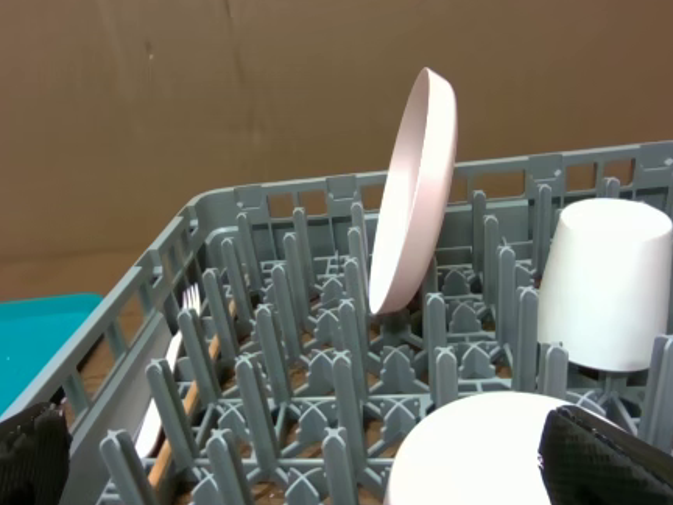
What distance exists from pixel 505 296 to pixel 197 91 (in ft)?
1.329

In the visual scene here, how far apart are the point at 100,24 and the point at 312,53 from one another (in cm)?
23.8

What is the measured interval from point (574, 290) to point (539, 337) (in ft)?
0.153

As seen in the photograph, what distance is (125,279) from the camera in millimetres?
354

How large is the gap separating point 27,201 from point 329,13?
0.457 metres

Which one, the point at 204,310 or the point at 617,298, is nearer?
the point at 617,298

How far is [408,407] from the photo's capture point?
318 mm

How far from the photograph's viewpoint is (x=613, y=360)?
302mm

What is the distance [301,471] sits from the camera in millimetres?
299

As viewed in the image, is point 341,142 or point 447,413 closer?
point 447,413

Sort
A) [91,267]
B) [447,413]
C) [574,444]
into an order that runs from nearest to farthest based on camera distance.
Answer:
[574,444] < [447,413] < [91,267]

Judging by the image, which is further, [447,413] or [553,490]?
[447,413]

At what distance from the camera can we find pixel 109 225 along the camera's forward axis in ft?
2.130

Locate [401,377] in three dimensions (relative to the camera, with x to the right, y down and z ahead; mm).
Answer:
(44, 86, 352)

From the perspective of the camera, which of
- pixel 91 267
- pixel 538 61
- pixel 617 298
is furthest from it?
pixel 91 267

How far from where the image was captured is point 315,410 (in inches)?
12.39

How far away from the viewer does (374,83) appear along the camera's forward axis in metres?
0.556

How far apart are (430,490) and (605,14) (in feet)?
1.708

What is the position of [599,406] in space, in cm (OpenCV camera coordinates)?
(15.7, 9.2, 31.3)

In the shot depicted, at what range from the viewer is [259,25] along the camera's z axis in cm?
53.4

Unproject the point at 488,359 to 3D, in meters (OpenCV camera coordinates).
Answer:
(0.102, 0.072, 0.350)

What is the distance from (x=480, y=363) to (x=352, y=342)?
3.43 inches

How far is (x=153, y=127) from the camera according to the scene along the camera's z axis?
0.588 meters
